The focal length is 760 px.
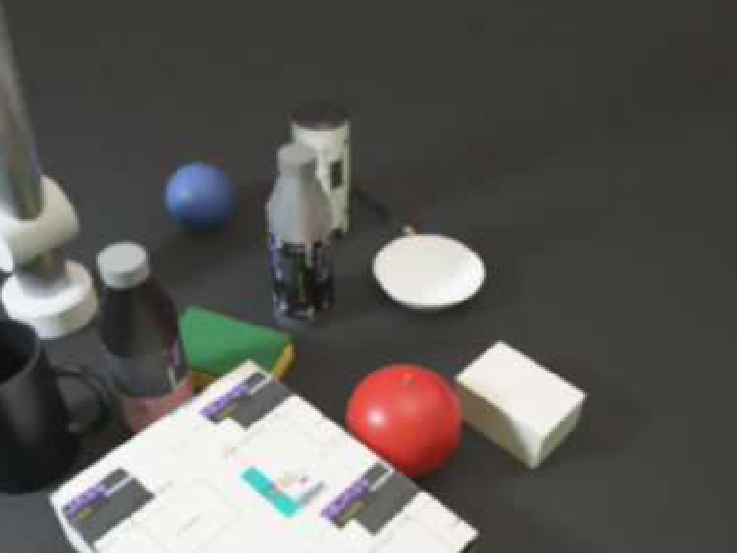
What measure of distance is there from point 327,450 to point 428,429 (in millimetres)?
73

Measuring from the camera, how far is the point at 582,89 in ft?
3.523

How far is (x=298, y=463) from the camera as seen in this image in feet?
1.669

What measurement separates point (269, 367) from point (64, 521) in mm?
194

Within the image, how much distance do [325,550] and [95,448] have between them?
0.228 m

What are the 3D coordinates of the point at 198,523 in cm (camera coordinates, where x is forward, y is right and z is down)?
(47.1, -10.7, 15.6)

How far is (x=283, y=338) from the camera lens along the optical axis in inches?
25.45

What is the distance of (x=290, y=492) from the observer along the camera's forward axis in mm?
491

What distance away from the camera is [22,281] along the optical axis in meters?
0.653

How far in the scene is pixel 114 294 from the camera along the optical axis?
0.504m

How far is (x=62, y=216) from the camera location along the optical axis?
0.633 m

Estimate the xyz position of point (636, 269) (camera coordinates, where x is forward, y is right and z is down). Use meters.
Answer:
(0.775, 0.271, -0.005)

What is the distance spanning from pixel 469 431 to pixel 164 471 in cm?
24.3

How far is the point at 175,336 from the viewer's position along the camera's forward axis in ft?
1.761

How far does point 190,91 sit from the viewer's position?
3.398ft

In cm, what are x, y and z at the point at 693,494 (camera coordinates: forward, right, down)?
(56.7, 24.8, 16.6)
